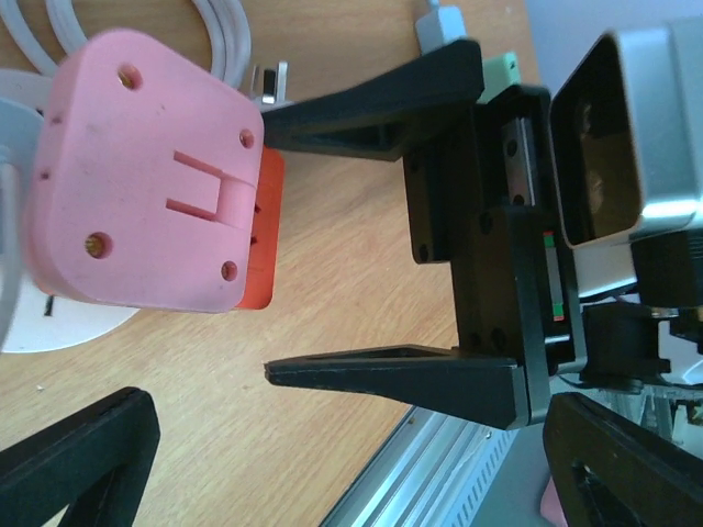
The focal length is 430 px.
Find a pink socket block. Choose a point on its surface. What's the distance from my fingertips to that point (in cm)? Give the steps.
Where the fingertips would meet: pixel (350, 412), depth ~ 9.5 cm
Pink socket block: pixel (140, 209), depth ~ 10.0 cm
Ahead = object depth - fingertip depth = 10.0 - 9.5 = 0.5 cm
Right of the fingertips ~ -4.9 cm
Down from the fingertips ~ -4.6 cm
Straight-line distance = sqrt(ahead**2 + right**2 + down**2) = sqrt(0.5**2 + (-4.9)**2 + (-4.6)**2) = 6.7 cm
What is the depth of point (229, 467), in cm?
23.4
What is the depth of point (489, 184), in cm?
15.4
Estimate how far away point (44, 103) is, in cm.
15.5
